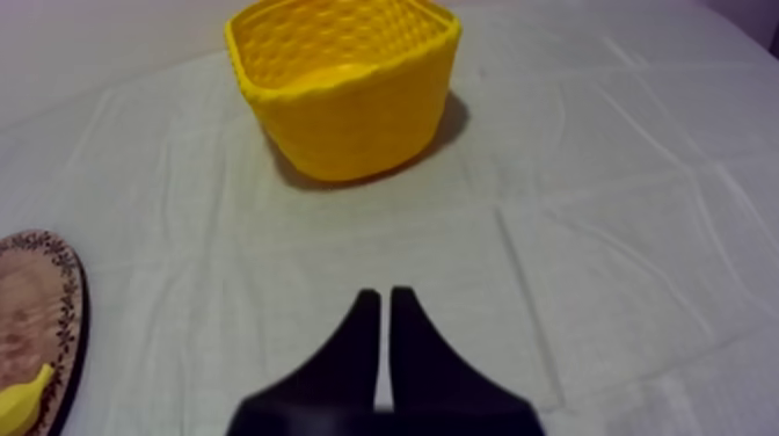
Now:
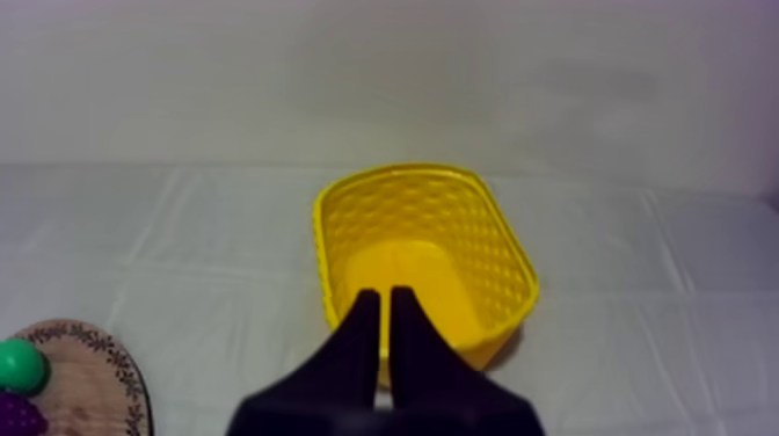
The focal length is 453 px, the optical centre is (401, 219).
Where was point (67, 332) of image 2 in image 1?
[9, 247]
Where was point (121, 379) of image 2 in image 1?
[57, 264]
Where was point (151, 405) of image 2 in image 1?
[87, 278]
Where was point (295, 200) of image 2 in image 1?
[220, 73]
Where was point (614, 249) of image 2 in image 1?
[550, 42]
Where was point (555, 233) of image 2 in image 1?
[485, 39]
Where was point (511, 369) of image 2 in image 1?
[464, 142]
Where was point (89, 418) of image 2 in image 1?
[28, 316]
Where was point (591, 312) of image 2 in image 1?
[539, 88]
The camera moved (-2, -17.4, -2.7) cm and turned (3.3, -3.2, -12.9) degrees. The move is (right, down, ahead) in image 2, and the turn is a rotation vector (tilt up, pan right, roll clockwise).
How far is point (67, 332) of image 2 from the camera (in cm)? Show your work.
Match in image 1: (9, 247)
Lens distortion: too large to triangulate
Estimated depth ≈ 40.7 cm
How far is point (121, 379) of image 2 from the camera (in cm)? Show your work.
Match in image 1: (57, 264)
Lens distortion: too large to triangulate
Estimated depth ≈ 37.6 cm
